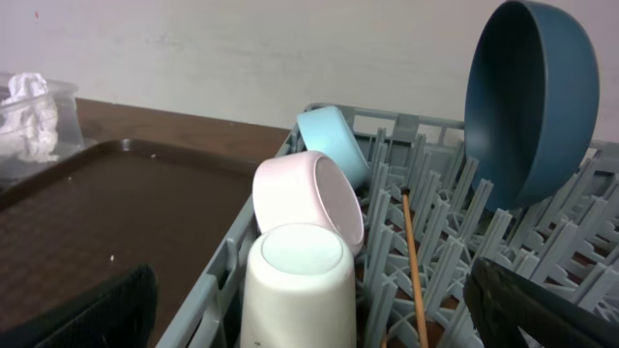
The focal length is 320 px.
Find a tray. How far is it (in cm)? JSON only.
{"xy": [136, 203], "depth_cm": 39.0}
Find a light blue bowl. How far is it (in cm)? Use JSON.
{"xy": [327, 134], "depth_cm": 33.8}
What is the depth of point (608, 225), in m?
0.390
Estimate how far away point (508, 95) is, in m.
0.350
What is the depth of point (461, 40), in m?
0.500
